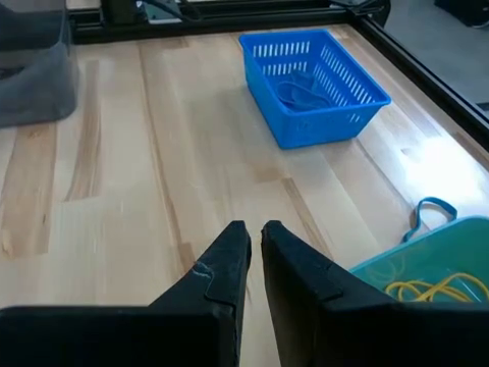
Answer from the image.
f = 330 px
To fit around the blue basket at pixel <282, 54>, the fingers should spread 120 millimetres.
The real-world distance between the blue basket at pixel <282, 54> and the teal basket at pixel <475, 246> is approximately 281 millimetres.
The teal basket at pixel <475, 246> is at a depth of 240 millimetres.
